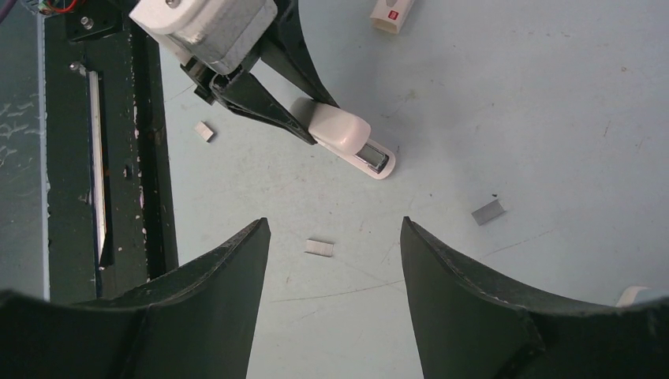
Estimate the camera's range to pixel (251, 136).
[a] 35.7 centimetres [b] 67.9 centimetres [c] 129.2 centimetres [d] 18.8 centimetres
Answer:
[a] 35.7 centimetres
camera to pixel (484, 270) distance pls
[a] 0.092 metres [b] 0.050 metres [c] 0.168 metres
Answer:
[a] 0.092 metres
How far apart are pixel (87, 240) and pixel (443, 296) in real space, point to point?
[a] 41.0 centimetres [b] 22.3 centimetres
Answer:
[a] 41.0 centimetres
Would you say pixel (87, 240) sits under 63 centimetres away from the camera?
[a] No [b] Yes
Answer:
[b] Yes
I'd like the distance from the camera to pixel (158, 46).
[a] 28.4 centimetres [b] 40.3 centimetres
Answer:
[b] 40.3 centimetres
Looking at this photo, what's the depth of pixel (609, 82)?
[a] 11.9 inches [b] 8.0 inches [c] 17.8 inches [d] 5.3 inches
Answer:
[a] 11.9 inches
